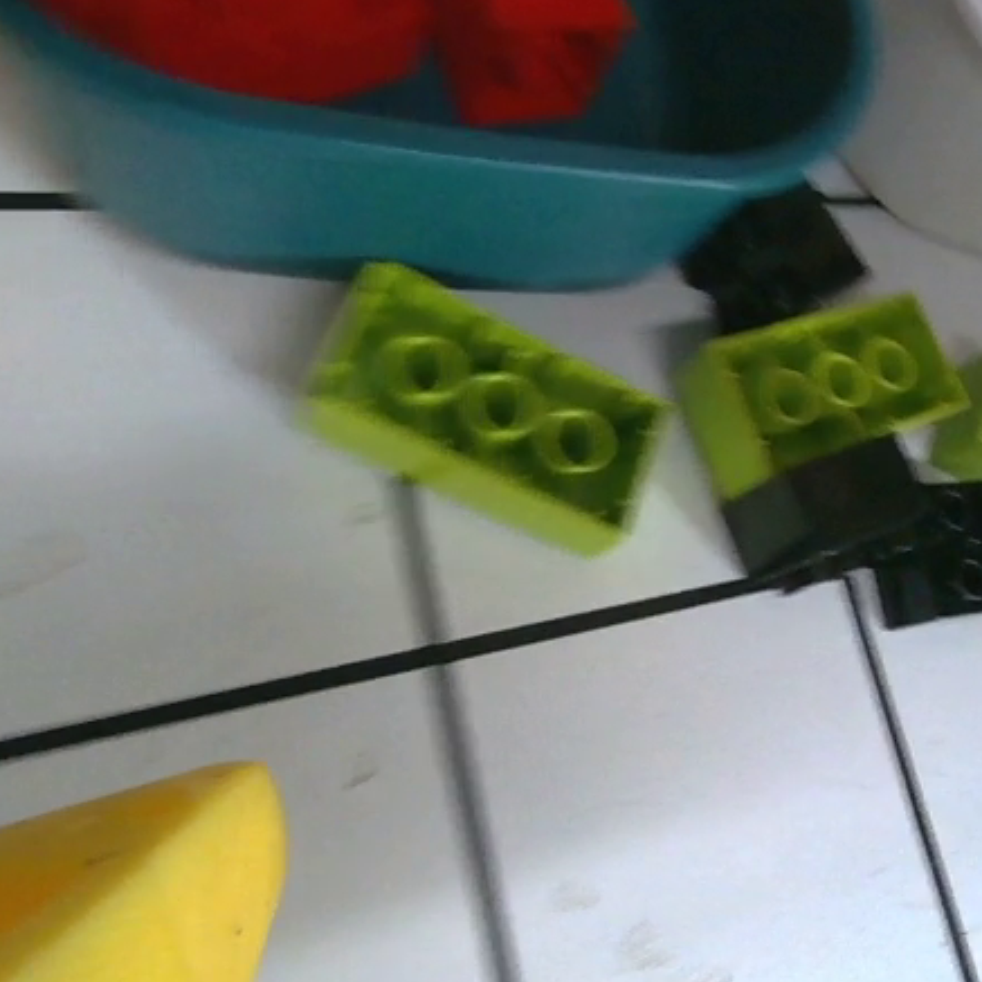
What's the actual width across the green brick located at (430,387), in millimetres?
34 mm.
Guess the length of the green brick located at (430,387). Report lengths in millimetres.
64 mm.
